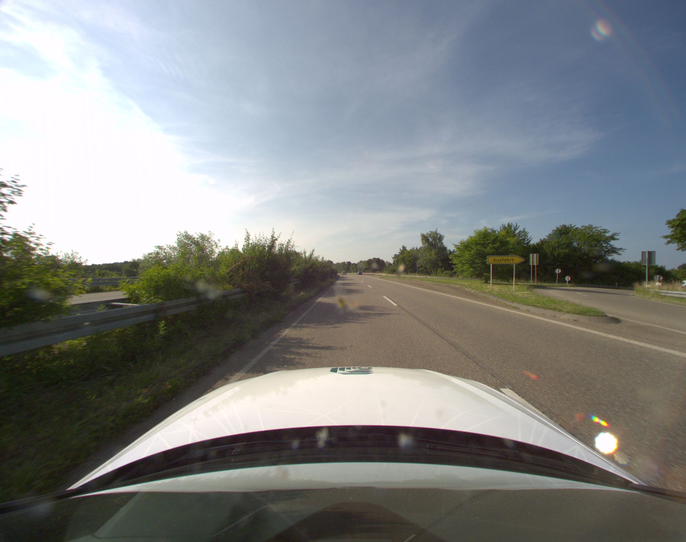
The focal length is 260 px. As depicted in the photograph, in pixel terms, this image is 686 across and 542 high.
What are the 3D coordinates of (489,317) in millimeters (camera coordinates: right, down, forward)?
(4325, 1446, 7836)

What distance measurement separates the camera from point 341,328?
682 centimetres

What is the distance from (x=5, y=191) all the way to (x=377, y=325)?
6.54 metres

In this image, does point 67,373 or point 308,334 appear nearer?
point 67,373

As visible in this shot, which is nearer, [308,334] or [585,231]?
[308,334]

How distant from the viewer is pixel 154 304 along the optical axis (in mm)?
4521

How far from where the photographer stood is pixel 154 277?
17.0ft

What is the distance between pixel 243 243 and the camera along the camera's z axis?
32.9 feet

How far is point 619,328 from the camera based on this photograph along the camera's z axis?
617 centimetres

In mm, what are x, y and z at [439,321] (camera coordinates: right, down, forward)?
(2688, 1487, 7489)

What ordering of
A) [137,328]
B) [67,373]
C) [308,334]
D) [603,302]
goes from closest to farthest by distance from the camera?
[67,373] < [137,328] < [308,334] < [603,302]

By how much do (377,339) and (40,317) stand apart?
4949mm

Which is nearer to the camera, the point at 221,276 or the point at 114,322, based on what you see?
the point at 114,322

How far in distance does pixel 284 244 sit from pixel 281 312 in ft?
13.3

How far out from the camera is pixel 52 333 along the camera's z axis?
303 cm

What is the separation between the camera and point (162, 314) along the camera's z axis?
463 centimetres

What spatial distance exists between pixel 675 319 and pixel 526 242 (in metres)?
47.2

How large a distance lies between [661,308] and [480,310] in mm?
8341

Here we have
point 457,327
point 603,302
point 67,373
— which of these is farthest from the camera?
point 603,302

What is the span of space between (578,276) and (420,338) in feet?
188

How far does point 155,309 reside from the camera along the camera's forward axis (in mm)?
4604

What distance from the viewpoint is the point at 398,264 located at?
7017 cm

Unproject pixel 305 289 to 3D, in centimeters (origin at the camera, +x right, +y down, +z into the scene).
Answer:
(-284, 134, 1720)
